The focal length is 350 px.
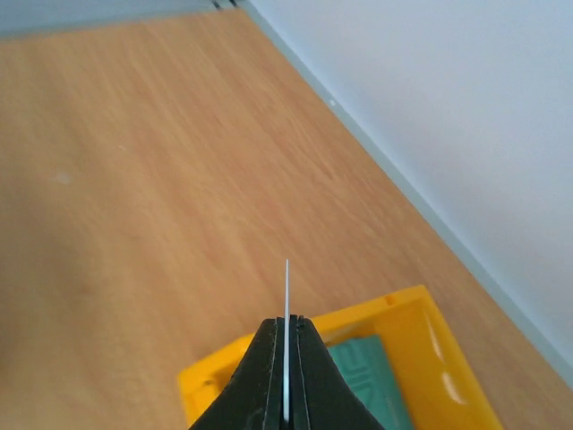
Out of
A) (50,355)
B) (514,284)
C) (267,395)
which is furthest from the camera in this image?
(514,284)

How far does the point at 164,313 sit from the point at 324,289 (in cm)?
13.8

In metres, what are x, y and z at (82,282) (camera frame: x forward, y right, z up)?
(0.272, -0.157, -0.055)

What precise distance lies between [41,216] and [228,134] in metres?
0.19

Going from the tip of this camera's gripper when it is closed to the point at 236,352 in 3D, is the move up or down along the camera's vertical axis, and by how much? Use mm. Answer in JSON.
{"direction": "down", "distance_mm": 48}

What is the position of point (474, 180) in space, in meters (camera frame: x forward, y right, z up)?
(0.357, 0.195, 0.033)

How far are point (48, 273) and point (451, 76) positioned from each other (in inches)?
15.39

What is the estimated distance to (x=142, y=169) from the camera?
336 mm

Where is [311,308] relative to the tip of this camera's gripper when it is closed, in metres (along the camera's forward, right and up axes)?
(0.211, 0.023, -0.050)

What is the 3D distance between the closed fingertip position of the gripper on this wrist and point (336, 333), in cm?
16.1

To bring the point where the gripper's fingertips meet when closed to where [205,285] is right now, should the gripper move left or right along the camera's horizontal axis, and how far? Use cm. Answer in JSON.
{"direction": "left", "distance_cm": 6.6}

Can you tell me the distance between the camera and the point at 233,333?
0.28 metres

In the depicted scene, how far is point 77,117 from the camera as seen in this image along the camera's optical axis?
34.7 centimetres

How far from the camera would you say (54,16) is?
439 millimetres

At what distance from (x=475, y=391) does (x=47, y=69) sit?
0.48 metres

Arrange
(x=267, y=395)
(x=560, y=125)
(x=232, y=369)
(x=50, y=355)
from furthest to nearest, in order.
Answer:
(x=560, y=125), (x=50, y=355), (x=232, y=369), (x=267, y=395)

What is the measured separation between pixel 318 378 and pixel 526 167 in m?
0.34

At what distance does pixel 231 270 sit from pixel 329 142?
198 millimetres

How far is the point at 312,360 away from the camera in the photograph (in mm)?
68

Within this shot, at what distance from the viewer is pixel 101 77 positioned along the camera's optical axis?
38.1cm

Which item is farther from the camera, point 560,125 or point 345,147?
point 345,147

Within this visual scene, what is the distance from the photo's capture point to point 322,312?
30.7 cm

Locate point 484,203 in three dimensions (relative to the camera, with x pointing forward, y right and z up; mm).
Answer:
(358, 206, 9)

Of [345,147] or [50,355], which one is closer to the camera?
[50,355]

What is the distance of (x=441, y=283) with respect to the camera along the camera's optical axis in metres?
0.35

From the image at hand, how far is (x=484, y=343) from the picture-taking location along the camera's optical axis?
0.33 meters

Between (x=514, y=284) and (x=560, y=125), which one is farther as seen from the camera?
(x=514, y=284)
